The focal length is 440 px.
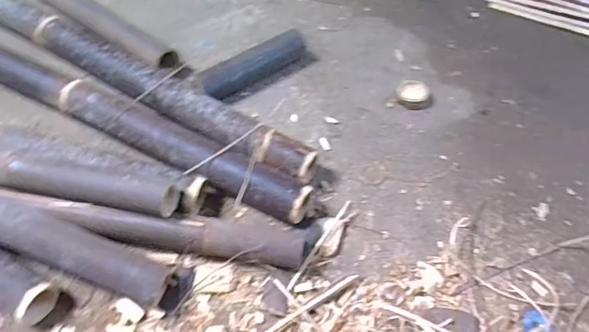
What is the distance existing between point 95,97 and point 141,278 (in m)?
0.339

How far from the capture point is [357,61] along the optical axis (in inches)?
36.40

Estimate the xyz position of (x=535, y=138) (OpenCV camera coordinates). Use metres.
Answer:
(0.457, -0.053, 0.839)

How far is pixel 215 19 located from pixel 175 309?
0.641 metres

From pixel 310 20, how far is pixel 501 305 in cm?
68.7

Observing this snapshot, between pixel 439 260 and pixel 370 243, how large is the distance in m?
0.108

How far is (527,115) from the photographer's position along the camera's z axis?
2.857 ft

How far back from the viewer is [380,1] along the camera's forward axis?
102.5 centimetres

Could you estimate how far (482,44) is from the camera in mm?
966

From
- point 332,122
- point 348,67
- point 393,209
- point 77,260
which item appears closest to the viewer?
point 77,260

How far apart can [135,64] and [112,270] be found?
387 mm

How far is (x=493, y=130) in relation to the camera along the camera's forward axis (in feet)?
2.774

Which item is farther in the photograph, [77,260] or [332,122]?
[332,122]

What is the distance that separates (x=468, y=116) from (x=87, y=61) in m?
0.725

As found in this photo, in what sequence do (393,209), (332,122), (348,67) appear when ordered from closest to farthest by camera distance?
(393,209)
(332,122)
(348,67)

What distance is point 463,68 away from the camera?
3.035ft

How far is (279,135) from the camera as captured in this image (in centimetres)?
72.6

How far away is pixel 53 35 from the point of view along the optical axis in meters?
0.828

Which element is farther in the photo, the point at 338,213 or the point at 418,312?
the point at 338,213

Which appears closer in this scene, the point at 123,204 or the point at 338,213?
the point at 123,204

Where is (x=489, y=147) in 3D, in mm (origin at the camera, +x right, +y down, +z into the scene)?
(362, -35, 820)

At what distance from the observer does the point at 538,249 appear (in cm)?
70.6

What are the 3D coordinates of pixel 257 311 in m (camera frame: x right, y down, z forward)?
(-0.052, 0.207, 0.630)
